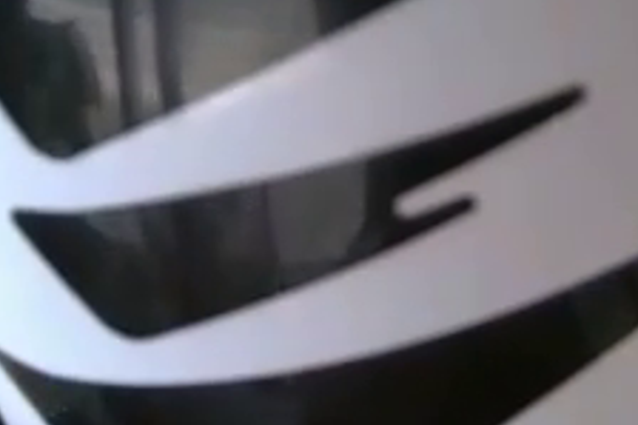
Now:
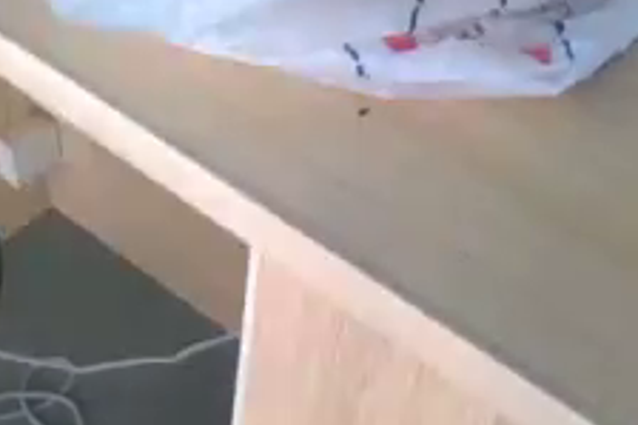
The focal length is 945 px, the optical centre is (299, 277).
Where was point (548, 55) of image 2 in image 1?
out of view
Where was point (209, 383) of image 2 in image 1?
out of view
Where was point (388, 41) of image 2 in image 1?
out of view
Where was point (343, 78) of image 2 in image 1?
out of view
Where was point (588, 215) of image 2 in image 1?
out of view
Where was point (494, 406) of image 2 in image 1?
out of view
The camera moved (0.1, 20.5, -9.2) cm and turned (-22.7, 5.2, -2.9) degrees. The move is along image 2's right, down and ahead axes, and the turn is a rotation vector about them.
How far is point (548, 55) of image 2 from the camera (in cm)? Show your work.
Same point in image 1: out of view, so can't triangulate
Depth by eye ≈ 28.4 cm
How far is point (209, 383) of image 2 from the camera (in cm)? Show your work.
Same point in image 1: out of view, so can't triangulate
Depth by eye ≈ 122.2 cm
